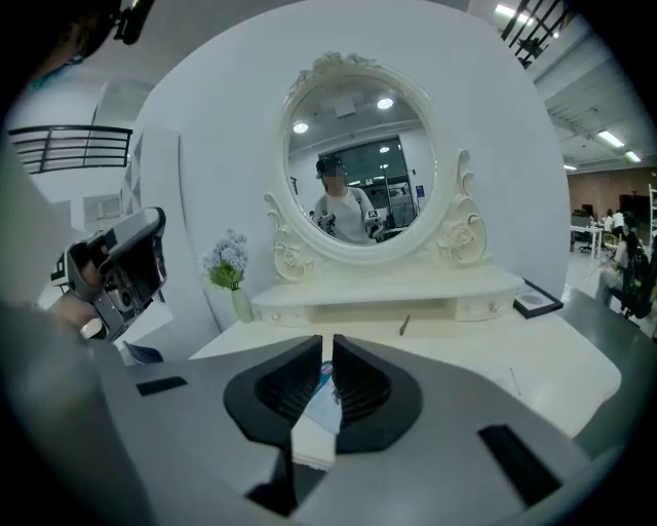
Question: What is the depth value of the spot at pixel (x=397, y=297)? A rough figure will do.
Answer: 13 in

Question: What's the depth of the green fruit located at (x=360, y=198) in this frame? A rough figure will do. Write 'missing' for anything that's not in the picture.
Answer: missing

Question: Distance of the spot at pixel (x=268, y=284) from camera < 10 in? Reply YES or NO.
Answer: NO

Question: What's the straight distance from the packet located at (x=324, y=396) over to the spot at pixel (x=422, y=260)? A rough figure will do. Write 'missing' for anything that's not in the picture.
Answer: 16 in

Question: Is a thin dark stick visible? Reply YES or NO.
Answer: YES

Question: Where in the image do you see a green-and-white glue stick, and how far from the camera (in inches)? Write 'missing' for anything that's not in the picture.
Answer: missing

